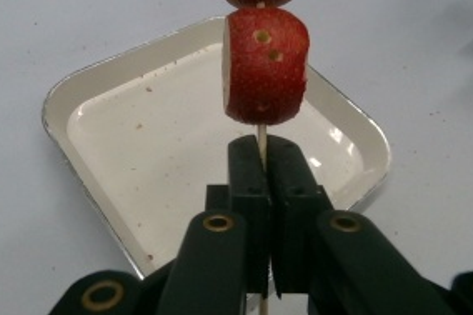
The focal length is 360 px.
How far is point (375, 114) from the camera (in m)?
0.24
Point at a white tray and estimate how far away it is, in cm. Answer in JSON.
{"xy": [140, 129], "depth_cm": 20.5}
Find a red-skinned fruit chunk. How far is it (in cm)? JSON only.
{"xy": [265, 35], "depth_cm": 8.4}
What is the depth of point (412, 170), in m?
0.21
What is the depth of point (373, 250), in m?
0.06
